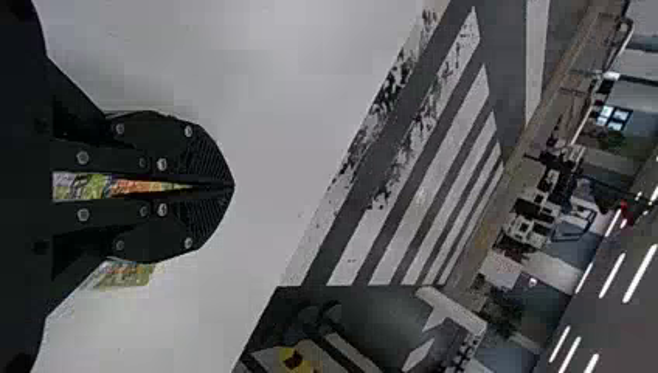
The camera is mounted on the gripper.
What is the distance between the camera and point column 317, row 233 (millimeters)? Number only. 2023
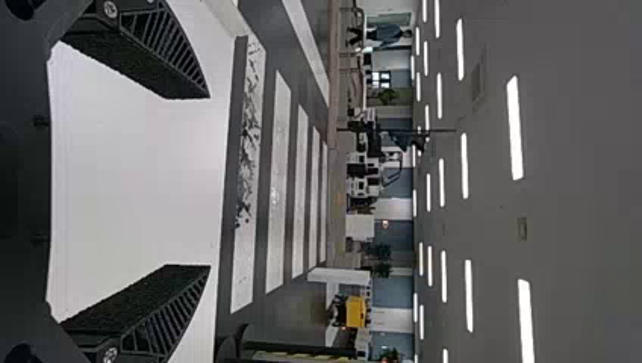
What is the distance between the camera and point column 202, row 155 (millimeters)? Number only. 595
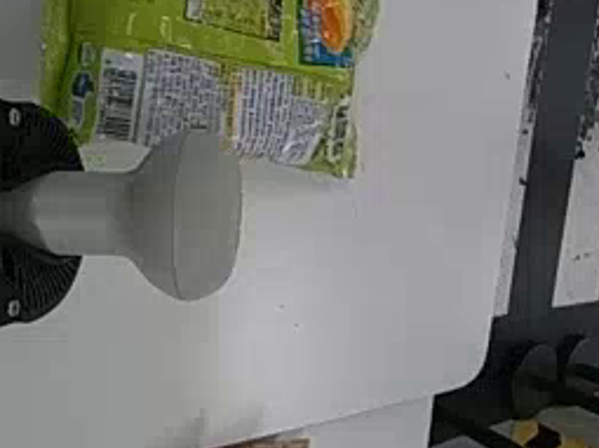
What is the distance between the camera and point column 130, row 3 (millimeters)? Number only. 236
